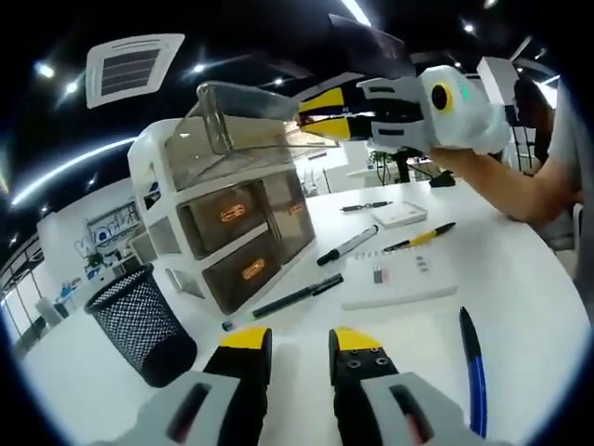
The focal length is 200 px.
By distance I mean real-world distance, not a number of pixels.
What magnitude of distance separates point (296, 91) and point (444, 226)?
176.83 inches

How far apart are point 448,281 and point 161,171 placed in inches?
11.95

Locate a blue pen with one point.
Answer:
[471,358]

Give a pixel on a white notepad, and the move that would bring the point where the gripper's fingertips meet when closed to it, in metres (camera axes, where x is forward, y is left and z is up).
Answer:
(399, 279), offset (0.051, -0.102, 0.006)

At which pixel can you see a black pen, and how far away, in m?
(297, 296), 0.207 m

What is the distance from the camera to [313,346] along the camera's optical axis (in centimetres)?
14.1

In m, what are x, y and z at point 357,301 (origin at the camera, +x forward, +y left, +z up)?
(0.169, -0.053, -0.061)

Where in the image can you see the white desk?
(520, 269)

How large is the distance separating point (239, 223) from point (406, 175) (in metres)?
0.937

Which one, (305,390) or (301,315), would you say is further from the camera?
(301,315)

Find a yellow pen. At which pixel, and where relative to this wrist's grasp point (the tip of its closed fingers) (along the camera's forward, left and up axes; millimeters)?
(420,238), offset (114, -171, 46)

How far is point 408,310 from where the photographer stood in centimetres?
14.0

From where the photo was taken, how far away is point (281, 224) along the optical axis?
29.2 cm

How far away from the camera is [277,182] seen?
0.951 feet

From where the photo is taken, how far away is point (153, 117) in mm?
2027

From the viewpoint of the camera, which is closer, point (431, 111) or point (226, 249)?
point (431, 111)

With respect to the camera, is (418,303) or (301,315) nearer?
(418,303)

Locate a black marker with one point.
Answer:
(348,244)

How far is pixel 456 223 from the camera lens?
0.241 meters

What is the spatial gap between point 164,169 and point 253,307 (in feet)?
0.595

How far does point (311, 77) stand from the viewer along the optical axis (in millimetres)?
3018

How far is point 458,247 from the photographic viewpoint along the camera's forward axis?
191 mm

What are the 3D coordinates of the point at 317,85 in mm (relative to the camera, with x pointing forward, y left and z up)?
(3376, -377, 3296)
